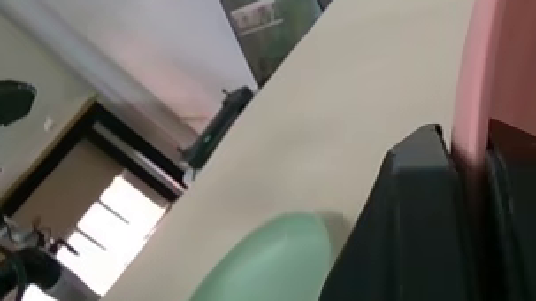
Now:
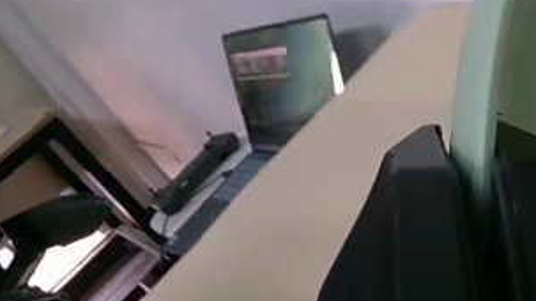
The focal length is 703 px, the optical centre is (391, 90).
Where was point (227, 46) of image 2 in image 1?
[225, 5]
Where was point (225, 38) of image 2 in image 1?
out of view
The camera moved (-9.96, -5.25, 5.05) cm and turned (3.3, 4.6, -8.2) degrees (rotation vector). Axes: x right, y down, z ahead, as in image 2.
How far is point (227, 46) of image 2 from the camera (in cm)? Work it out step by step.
In image 1: (225, 5)
Lens distortion: small
Corrected for the turn = (225, 5) rotated by (-3.3, -4.6, 8.2) degrees = (177, 17)
Disparity in x = 177 − 227 = -50 px
Pixels from centre = 177 − 391 = -214 px
Depth = (focal length × move right − pixels from centre × move ahead) ÷ disparity = (703 × (-9.96) − (-214) × 5.05) ÷ (-50) = (-7001.88 − (-1080.7)) ÷ (-50) = -5921.18 ÷ (-50) = 118.4 cm
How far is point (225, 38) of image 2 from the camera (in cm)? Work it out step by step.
In image 1: out of view, so can't triangulate
Estimated depth ≈ 116.3 cm
